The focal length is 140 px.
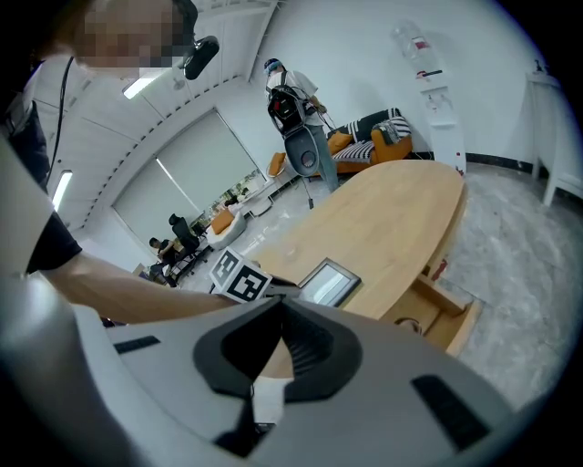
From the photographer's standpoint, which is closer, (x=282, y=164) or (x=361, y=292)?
(x=361, y=292)

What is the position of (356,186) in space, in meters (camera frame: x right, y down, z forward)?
(0.309, -0.203, 0.543)

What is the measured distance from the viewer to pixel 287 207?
2.179 m

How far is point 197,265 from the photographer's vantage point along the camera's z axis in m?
2.567

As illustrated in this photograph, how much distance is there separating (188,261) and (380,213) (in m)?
3.482

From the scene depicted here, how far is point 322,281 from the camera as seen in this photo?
303 millimetres

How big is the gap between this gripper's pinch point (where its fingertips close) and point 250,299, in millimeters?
122

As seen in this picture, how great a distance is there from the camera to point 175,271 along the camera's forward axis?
2.636 metres

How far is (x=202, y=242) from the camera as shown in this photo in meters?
2.778

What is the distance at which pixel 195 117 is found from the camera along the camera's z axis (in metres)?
2.024

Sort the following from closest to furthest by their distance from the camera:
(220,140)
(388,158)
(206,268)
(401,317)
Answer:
(401,317) < (388,158) < (206,268) < (220,140)

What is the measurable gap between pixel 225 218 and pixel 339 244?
99.51 inches

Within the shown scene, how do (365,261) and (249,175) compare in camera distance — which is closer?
(365,261)

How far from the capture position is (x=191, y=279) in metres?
2.181

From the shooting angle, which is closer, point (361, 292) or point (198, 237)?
point (361, 292)

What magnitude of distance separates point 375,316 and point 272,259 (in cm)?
36.7

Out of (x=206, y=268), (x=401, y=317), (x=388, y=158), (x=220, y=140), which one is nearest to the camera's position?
(x=401, y=317)

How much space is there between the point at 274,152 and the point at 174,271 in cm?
356.1

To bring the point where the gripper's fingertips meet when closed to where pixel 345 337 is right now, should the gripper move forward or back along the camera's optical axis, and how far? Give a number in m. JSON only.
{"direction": "back", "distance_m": 0.053}

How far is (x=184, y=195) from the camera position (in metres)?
2.538

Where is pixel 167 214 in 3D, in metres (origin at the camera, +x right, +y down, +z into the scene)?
(-2.625, -0.409, 2.481)

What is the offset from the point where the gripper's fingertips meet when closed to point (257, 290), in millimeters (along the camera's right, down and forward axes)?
(-39, 39, 103)

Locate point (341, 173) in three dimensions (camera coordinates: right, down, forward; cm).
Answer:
(75.7, -81.1, 171.5)

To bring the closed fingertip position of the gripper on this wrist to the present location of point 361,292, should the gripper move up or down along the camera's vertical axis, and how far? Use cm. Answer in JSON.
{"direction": "down", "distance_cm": 6.3}

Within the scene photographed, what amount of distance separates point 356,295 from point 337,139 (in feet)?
6.551

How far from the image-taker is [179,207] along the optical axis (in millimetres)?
2567

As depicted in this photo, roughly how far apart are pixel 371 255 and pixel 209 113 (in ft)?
12.111
